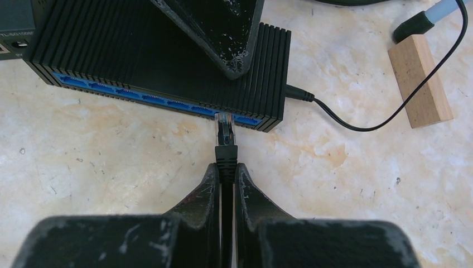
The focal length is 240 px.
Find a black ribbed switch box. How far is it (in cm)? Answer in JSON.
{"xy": [110, 49], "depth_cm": 13.0}
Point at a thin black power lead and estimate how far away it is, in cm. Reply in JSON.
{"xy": [296, 93], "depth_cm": 17.2}
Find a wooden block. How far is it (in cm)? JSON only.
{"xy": [428, 108], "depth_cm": 19.2}
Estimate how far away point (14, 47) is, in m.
0.131
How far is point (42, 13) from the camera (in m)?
0.128
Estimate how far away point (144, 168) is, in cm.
14.5
